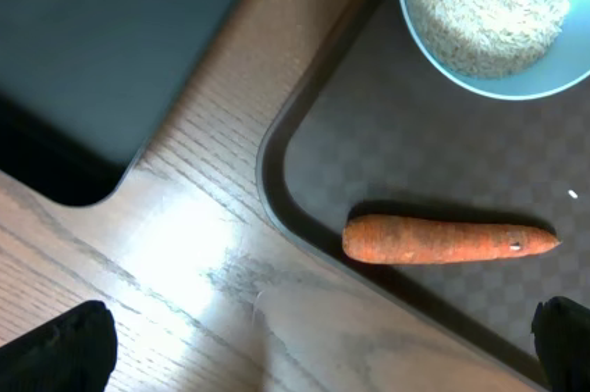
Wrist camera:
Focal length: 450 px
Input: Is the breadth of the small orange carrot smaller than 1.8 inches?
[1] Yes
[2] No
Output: 1
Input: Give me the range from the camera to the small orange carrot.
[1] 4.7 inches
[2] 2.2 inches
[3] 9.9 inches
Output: 3
